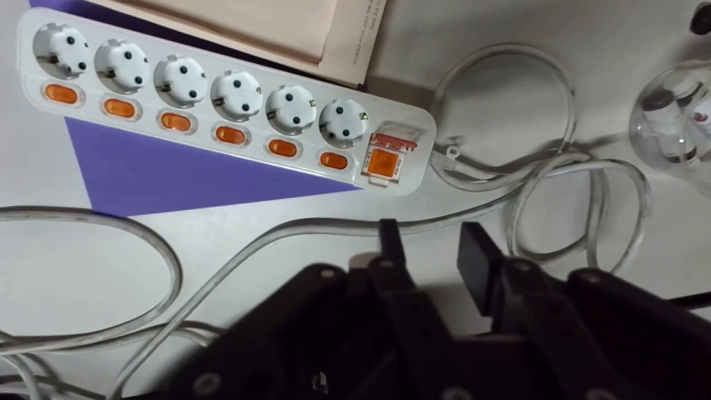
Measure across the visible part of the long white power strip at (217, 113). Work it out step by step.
Real span ≈ 7.3 cm
Opposite edges: (208, 150), (233, 59)
Span in pixels = √((233 − 208)² + (150 − 59)²) = 94 px
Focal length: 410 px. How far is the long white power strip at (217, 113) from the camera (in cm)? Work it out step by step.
Depth = focal length × real span ÷ span in pixels = 410 × 7.3 ÷ 94 = 31.8 cm
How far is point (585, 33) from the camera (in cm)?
35.4
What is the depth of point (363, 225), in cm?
38.9
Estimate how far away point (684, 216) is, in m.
0.412
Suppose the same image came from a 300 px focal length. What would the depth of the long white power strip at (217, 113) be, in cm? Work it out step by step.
Depth = focal length × real span ÷ span in pixels = 300 × 7.3 ÷ 94 = 23.3 cm
